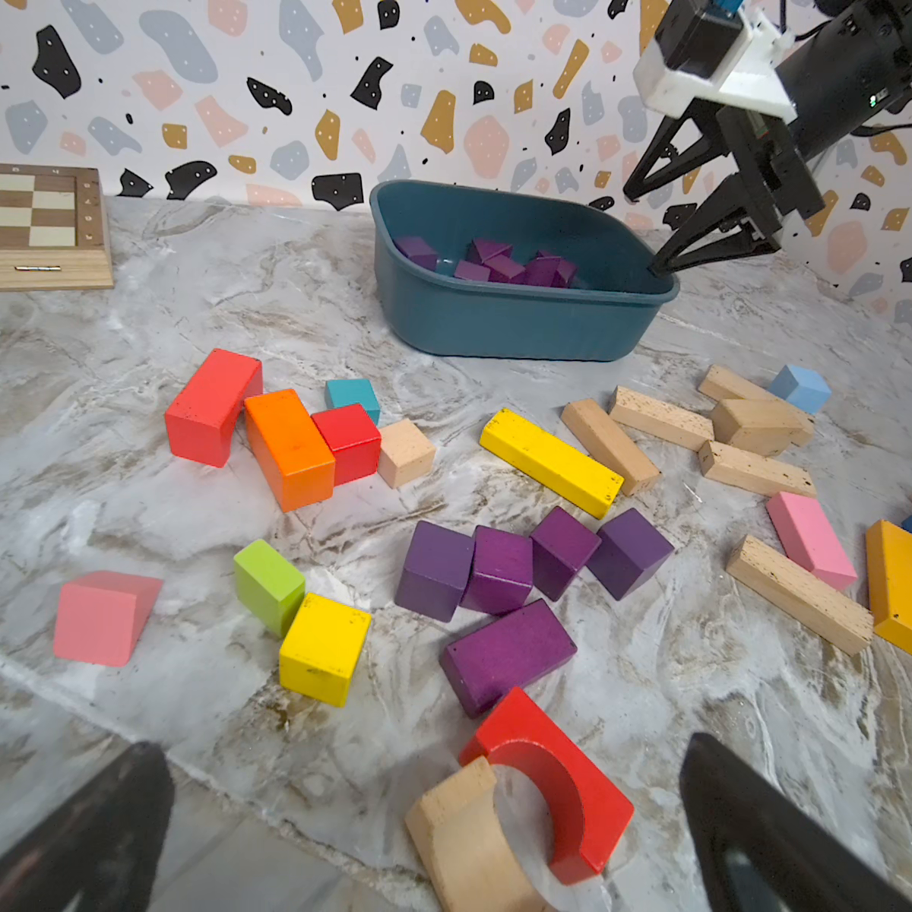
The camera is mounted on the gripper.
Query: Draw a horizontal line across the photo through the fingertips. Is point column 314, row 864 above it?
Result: no
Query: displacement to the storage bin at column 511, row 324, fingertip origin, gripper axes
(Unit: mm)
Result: 63 millimetres to the right, 9 millimetres up, 322 millimetres forward
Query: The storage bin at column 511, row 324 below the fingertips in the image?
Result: no
